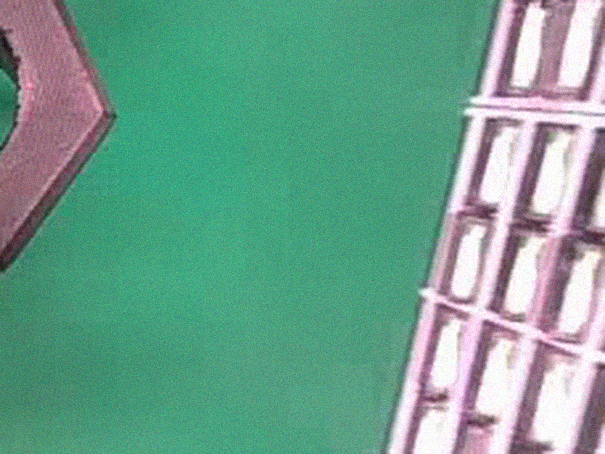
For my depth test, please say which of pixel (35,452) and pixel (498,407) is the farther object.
pixel (498,407)
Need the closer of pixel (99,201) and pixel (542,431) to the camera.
pixel (99,201)
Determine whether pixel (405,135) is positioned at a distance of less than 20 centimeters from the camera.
no
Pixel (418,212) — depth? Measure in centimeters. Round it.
about 49 centimeters
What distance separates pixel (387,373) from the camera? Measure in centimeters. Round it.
about 51 centimeters
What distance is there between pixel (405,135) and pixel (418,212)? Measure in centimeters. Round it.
about 7 centimeters
